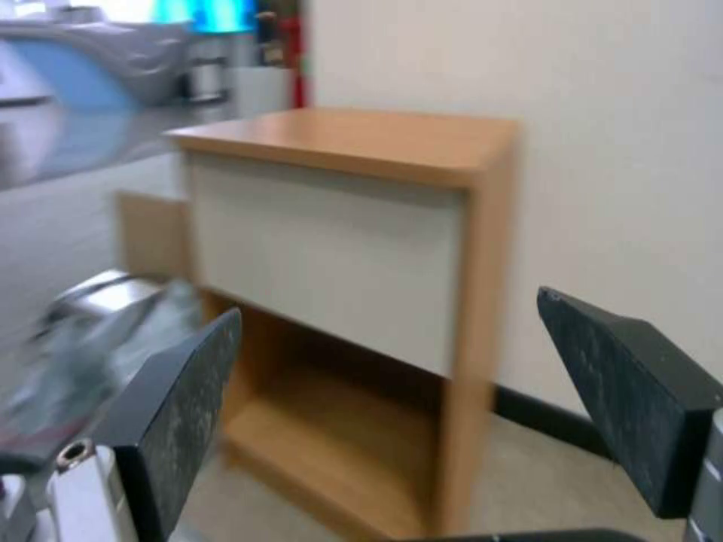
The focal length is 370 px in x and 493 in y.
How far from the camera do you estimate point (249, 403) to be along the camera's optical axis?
683 millimetres

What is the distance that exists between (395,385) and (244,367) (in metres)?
0.288

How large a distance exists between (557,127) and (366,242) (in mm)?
401

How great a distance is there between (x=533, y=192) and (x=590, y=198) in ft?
0.292

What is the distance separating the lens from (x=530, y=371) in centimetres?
75.5

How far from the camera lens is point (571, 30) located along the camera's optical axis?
555 mm

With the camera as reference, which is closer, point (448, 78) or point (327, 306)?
point (327, 306)

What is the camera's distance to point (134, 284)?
1110mm

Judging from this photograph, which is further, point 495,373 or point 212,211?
point 495,373

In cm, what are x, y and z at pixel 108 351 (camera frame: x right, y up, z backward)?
(-56.4, -13.3, -81.1)

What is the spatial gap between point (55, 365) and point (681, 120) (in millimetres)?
1143

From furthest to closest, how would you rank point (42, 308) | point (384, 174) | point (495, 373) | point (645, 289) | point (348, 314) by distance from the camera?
point (42, 308) → point (495, 373) → point (645, 289) → point (348, 314) → point (384, 174)

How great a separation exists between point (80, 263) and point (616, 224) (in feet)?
5.259

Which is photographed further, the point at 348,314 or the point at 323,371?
the point at 323,371

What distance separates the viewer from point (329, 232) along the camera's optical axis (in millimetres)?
434

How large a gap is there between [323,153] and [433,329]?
0.185 m

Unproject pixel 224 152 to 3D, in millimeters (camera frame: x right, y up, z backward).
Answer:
(-169, 111, -453)

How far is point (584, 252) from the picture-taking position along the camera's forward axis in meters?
0.640

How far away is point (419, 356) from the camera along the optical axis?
0.427 meters

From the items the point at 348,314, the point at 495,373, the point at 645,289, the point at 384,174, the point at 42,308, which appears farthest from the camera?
the point at 42,308

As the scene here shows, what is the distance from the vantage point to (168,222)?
1.097 m

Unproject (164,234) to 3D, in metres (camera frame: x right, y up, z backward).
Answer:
(-0.601, 0.087, -1.114)

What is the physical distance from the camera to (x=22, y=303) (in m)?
1.093
